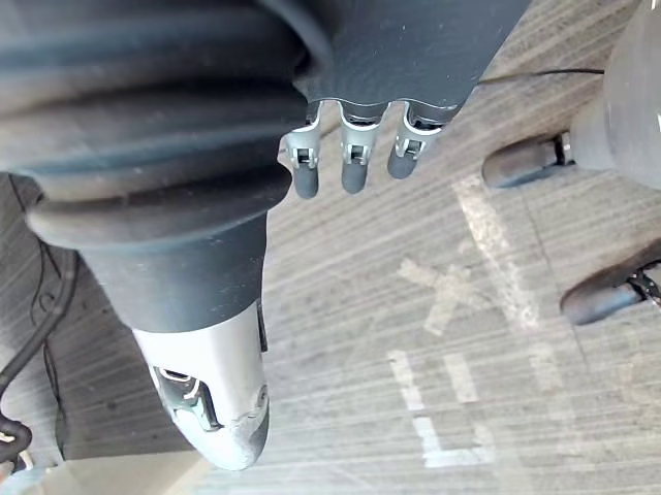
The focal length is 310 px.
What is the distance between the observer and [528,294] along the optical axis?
1.910ft

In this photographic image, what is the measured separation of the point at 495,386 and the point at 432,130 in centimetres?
68.2

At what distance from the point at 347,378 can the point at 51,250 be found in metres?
1.287

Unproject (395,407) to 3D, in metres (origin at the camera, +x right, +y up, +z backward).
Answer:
(0.179, -0.361, -0.757)

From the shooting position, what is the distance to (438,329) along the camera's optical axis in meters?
0.667

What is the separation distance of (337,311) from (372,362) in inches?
5.80

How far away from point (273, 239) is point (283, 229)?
0.142 feet

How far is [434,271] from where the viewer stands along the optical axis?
2.107 ft

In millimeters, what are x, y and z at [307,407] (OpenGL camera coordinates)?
(-40, -418, -876)

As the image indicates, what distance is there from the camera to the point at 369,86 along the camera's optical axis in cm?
9.0

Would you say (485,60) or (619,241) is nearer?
(485,60)

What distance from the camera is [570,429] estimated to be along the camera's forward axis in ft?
1.990

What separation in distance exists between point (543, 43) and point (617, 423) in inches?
27.07

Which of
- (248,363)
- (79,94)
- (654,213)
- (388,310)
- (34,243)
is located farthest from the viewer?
(34,243)

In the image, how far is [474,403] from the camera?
0.672 metres

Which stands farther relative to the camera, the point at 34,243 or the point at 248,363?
the point at 34,243

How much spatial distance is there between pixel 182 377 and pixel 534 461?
84.9 cm

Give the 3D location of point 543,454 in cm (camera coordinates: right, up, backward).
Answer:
(45.8, -40.3, -63.6)

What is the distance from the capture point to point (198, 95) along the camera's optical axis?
0.130 ft

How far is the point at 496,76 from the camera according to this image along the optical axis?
1.758ft

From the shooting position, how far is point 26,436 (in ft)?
2.968

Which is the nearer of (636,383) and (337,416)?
(636,383)

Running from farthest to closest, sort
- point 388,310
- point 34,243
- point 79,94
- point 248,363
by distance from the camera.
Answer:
point 34,243, point 388,310, point 248,363, point 79,94
